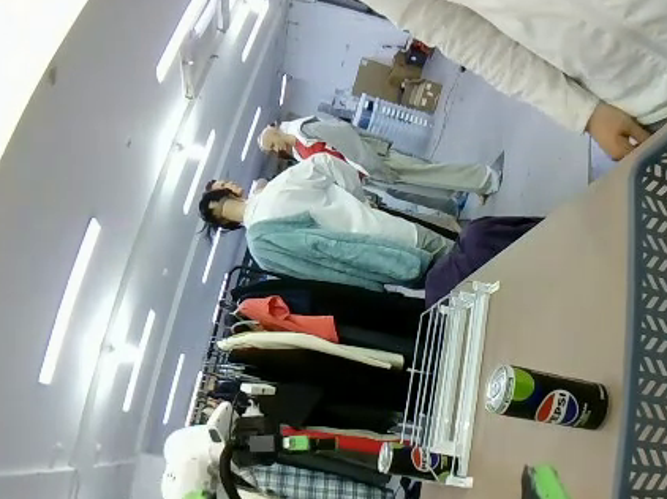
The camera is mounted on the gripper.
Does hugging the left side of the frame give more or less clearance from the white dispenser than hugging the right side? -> more
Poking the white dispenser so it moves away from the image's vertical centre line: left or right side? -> left
